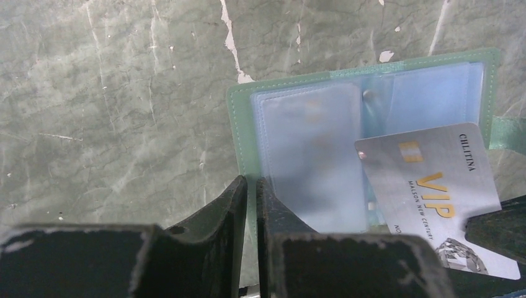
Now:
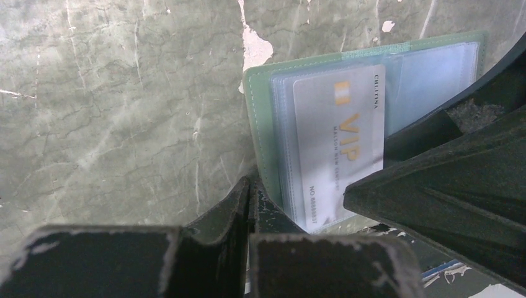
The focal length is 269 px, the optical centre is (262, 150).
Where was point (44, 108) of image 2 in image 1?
[88, 147]
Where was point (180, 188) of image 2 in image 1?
[191, 209]
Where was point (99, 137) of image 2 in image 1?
[126, 168]
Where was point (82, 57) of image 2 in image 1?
[112, 108]
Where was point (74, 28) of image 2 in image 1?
[105, 87]
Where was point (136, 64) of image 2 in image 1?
[151, 111]
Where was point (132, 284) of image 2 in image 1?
on the gripper
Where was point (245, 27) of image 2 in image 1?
[240, 73]
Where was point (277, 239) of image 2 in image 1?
on the gripper
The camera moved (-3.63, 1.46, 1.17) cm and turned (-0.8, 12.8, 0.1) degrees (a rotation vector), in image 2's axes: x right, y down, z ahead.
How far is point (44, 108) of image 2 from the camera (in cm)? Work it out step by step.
Same point in image 1: (88, 147)
Lens distortion: small
With the camera's turn undone = (88, 147) rotated by (0.8, -12.8, -0.1) degrees = (-14, 143)
Shift in x = -14 − 44 = -58 px
Pixels from centre = -14 − 262 = -276 px
Depth = (focal length × move right − pixels from centre × move ahead) ÷ shift = (269 × (-3.63) − (-276) × 1.17) ÷ (-58) = (-976.47 − (-322.92)) ÷ (-58) = -653.55 ÷ (-58) = 11.3 cm
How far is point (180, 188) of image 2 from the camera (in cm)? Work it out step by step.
Same point in image 1: (191, 209)
Lens distortion: small
With the camera's turn undone = (191, 209) rotated by (0.8, -12.8, -0.1) degrees = (122, 210)
Shift in x = 122 − 180 = -58 px
Pixels from centre = 122 − 262 = -140 px
Depth = (focal length × move right − pixels from centre × move ahead) ÷ shift = (269 × (-3.63) − (-140) × 1.17) ÷ (-58) = (-976.47 − (-163.8)) ÷ (-58) = -812.67 ÷ (-58) = 14.0 cm
